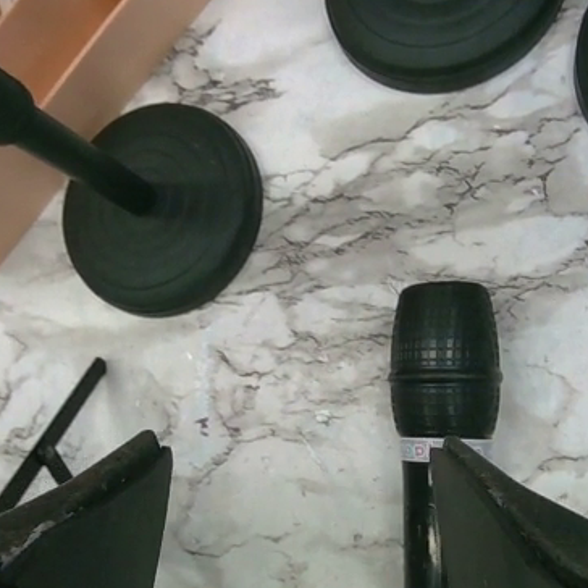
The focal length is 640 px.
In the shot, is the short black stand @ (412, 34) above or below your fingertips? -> above
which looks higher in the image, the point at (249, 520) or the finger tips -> the finger tips
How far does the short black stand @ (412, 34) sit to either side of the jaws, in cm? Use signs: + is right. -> +4.7
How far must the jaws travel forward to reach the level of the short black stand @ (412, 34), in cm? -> 21.7
